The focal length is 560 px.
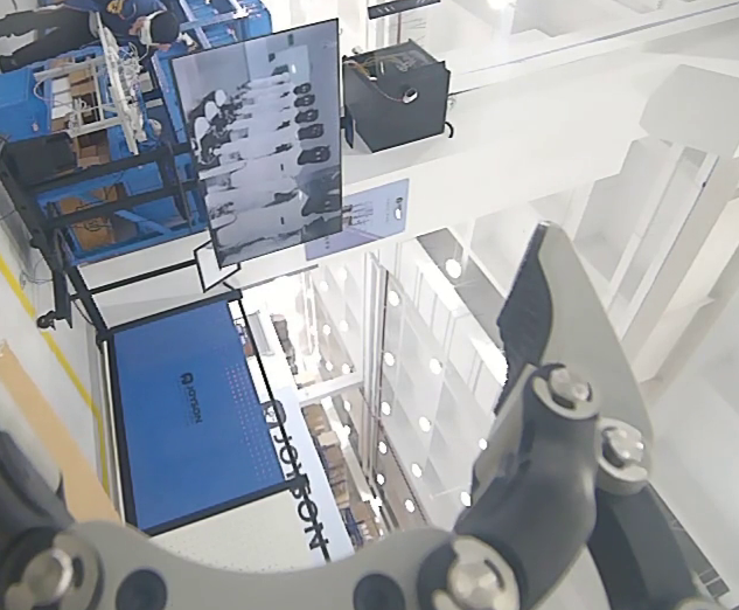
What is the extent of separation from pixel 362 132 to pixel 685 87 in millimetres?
2472

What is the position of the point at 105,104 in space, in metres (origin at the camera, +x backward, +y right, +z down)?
(-2.867, -1.493, -1.125)

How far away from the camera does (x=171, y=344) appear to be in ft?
12.46

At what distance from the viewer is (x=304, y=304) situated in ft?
31.82

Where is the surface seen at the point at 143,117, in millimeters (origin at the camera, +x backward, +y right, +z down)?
(-2939, -1287, -1060)

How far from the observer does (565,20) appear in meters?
7.24

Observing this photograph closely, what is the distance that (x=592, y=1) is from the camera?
6.75 meters

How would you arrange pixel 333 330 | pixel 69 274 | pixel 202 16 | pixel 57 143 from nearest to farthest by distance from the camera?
pixel 57 143, pixel 69 274, pixel 202 16, pixel 333 330

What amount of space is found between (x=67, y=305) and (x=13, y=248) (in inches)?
19.41

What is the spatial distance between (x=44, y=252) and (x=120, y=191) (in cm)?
54.7

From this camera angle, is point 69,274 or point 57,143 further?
point 69,274

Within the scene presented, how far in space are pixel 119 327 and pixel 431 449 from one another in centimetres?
800.0

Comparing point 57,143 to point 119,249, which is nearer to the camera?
point 57,143

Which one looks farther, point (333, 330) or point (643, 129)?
point (333, 330)

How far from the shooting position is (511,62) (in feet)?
13.83

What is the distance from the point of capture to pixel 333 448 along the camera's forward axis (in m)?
10.69

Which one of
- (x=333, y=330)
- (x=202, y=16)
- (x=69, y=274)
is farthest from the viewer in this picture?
(x=333, y=330)

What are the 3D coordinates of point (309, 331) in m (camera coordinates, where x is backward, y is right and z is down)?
(-9.904, -1.033, 0.458)

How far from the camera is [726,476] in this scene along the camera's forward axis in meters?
7.93

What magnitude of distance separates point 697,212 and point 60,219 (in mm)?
5646

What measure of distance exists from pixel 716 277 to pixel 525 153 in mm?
3456

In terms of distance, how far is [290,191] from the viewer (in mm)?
2936

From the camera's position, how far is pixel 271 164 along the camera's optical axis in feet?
9.02
